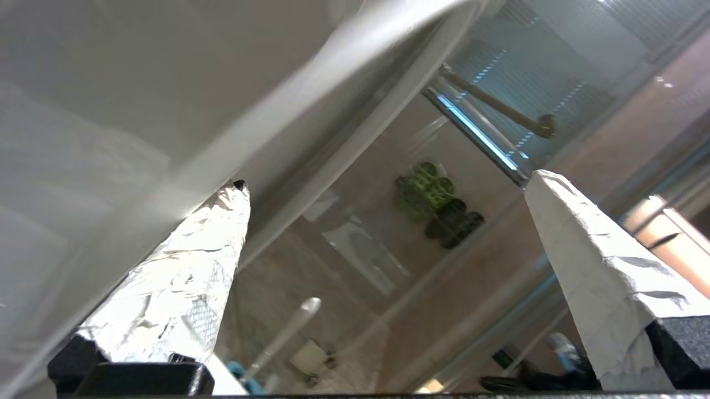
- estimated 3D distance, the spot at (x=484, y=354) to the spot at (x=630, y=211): 64.6 centimetres
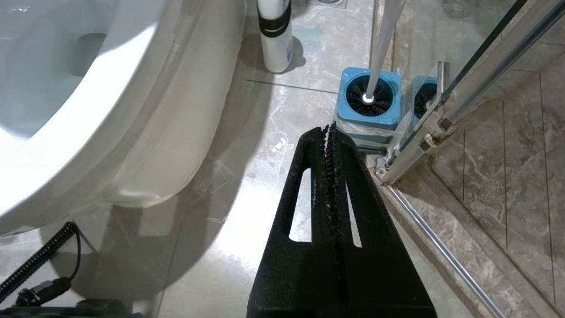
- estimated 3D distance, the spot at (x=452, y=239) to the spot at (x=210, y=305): 43.7 centimetres
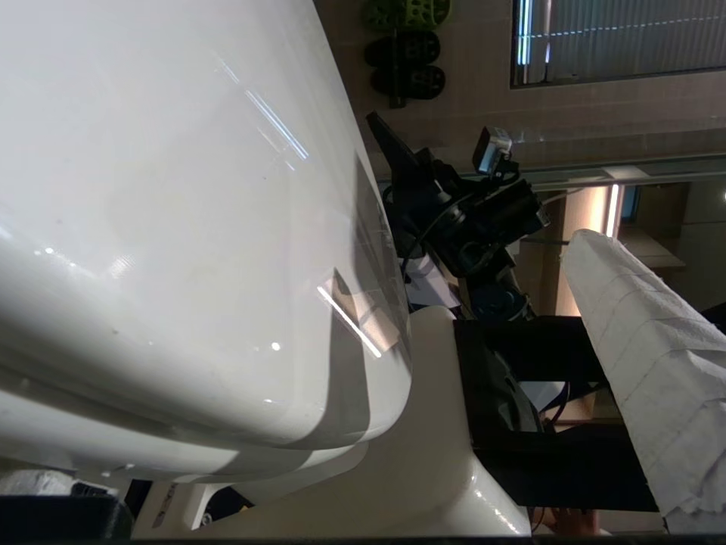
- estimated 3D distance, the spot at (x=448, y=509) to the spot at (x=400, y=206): 37.3 centimetres
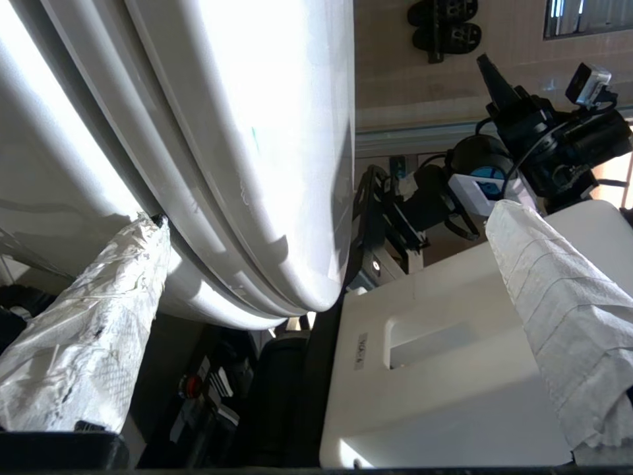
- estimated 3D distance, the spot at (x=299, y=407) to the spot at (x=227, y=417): 27.9 centimetres
